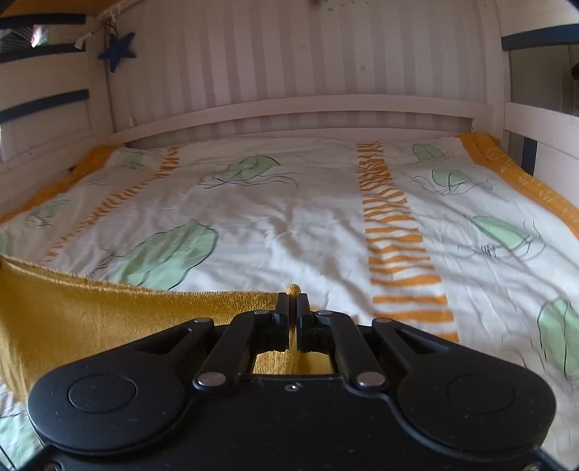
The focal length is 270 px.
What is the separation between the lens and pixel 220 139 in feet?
3.581

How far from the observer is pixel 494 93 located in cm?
75.3

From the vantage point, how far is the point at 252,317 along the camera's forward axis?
93mm

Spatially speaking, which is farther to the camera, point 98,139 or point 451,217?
point 98,139

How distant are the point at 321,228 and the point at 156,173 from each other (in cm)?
89.7

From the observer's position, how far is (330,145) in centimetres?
97.2

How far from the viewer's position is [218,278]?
38.7 centimetres

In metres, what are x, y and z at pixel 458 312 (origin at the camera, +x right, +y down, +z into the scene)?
(0.196, 0.089, 0.268)

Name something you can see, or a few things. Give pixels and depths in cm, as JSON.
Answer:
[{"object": "blue star", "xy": [117, 51], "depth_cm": 93.7}, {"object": "leaf-printed duvet", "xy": [290, 217], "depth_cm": 54.4}]

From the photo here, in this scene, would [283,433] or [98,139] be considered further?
[98,139]

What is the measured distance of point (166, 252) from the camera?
0.496 meters

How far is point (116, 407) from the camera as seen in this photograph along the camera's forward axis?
39 mm

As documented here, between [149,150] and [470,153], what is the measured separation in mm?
1378

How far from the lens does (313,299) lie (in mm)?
334

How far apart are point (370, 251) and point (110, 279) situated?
0.471m

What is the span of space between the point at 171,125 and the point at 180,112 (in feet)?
0.245

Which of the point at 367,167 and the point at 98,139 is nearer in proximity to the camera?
the point at 367,167

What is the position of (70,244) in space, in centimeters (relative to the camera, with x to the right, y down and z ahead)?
(-61.3, 1.9, 55.6)
